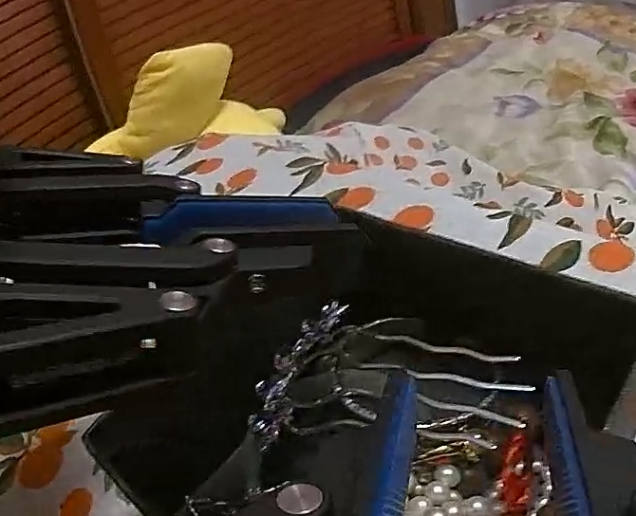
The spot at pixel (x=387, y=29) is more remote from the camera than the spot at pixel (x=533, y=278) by 42.2 in.
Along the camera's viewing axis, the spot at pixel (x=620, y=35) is 42.2 in out.
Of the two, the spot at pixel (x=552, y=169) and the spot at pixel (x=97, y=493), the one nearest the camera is the spot at pixel (x=97, y=493).
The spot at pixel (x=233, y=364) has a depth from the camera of 8.0 in.
